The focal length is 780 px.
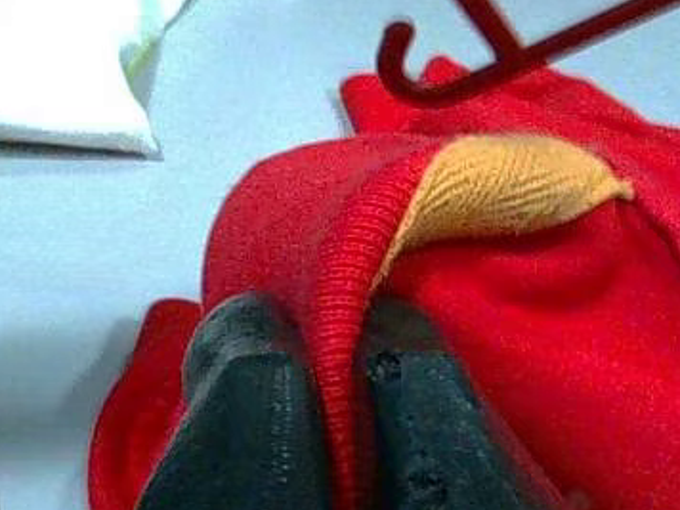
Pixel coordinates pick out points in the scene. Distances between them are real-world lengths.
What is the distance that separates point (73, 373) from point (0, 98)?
163 millimetres

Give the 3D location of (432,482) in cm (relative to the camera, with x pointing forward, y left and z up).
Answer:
(6.2, -0.7, -1.8)

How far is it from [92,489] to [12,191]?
0.182 metres

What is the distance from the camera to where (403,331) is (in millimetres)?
75

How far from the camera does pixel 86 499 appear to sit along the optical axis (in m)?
0.242

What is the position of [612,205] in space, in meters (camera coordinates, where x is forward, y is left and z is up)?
(0.117, -0.039, 0.007)

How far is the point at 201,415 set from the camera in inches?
2.57

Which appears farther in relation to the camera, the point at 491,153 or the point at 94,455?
the point at 94,455

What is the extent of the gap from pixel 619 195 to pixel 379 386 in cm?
6.7

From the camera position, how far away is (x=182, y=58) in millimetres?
495

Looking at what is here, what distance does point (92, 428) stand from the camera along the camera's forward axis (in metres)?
0.264

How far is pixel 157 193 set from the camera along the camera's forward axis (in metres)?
0.372

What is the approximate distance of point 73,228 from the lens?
13.45 inches

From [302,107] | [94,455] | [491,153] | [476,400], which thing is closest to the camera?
[476,400]

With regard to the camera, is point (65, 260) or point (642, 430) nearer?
point (642, 430)

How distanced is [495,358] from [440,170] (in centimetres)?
2.8

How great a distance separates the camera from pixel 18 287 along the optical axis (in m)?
0.307

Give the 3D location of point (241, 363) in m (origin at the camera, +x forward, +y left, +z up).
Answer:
(0.067, 0.009, -0.010)

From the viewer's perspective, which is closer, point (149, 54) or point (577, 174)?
point (577, 174)

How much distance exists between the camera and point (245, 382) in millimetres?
66

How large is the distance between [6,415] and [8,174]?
14.9 cm

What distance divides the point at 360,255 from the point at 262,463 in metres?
0.025

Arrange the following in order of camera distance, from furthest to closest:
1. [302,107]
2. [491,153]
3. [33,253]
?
[302,107], [33,253], [491,153]
